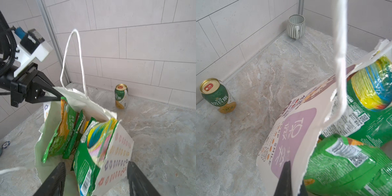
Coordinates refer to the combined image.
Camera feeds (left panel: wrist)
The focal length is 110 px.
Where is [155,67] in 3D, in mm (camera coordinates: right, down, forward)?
(270, -131, 531)

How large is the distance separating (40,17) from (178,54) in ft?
2.539

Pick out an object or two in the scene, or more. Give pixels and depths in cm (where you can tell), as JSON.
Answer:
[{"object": "green-and-gold can", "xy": [121, 96], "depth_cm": 53.8}, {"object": "small round chip", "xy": [5, 144], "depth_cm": 54.0}, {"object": "green packet", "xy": [85, 163]}]

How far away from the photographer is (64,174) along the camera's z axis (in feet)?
0.278

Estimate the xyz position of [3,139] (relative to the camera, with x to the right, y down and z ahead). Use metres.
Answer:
(-0.511, 0.208, 0.573)

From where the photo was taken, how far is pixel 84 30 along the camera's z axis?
24.87 inches

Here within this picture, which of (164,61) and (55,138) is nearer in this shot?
(55,138)

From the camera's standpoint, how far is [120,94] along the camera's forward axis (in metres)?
0.534

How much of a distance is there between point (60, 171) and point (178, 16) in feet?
1.778

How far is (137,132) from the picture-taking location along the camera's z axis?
1.560 ft

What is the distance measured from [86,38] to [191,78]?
1.814ft

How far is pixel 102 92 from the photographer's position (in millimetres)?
740

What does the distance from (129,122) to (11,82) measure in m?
0.462

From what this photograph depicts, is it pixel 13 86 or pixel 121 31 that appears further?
pixel 121 31

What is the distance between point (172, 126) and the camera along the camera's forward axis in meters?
0.471

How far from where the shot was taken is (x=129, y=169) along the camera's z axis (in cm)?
8.4

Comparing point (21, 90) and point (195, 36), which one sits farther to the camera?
point (195, 36)

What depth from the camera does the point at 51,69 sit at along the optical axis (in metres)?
0.826
